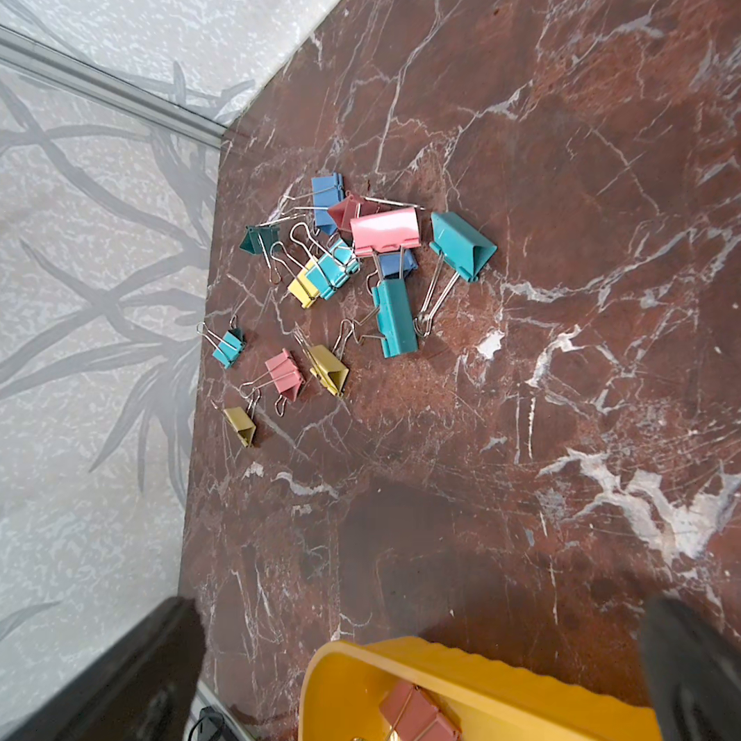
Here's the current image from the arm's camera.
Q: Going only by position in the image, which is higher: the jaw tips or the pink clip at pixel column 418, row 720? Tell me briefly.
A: In the image, the jaw tips appear higher than the pink clip at pixel column 418, row 720.
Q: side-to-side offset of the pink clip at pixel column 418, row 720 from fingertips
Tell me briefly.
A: For the pink clip at pixel column 418, row 720: 0.1cm left.
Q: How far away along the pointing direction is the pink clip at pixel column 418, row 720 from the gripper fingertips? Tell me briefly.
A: That'd be 9.6cm.
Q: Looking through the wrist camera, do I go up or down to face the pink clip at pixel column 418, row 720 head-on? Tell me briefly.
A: Down in the wrist-cam view.
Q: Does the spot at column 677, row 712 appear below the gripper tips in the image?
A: Yes.
